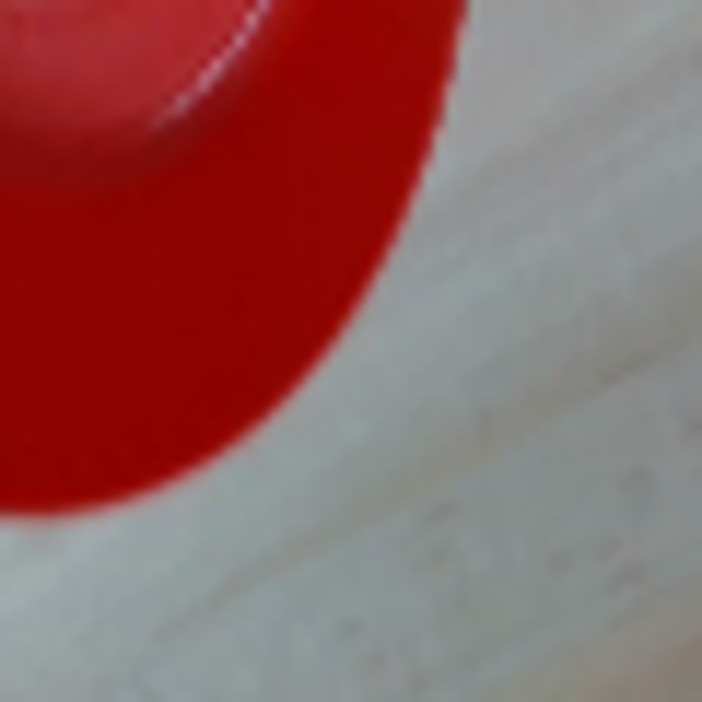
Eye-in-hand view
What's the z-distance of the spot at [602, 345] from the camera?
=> Approximately 9.6 inches.
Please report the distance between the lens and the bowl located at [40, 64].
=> Approximately 8.7 inches.
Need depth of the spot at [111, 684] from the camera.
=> Approximately 10.4 inches.
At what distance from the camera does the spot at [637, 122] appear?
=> Approximately 9.1 inches.
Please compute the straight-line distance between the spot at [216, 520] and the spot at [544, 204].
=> Approximately 2.7 inches.
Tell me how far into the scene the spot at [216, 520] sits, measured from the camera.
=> Approximately 10.0 inches.
